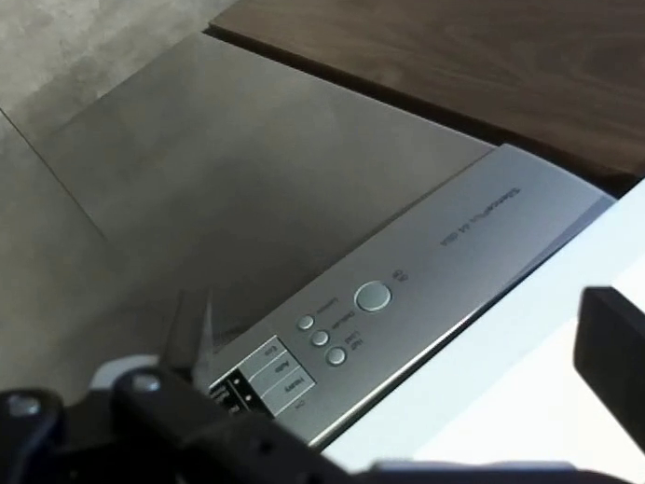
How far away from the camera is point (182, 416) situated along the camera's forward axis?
0.10m

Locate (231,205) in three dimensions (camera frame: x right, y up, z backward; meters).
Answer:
(-0.075, 0.030, -0.559)

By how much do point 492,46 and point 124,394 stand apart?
1.720 feet

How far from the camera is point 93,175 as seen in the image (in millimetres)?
716

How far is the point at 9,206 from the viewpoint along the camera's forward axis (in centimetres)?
76.3

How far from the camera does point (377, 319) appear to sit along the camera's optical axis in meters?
0.40

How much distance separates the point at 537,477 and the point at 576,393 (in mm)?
260

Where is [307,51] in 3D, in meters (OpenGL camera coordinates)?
(-0.017, 0.198, -0.709)

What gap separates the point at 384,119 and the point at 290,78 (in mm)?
165

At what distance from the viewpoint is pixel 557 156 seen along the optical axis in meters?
0.45

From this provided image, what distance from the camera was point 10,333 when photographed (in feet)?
1.85

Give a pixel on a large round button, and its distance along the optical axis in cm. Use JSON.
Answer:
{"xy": [374, 297], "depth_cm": 41.1}

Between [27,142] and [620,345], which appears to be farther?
[27,142]

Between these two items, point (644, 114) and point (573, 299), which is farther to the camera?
point (644, 114)

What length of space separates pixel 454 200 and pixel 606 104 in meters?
0.12

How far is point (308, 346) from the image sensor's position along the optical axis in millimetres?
404

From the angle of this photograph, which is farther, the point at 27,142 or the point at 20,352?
the point at 27,142

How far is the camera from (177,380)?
0.12m
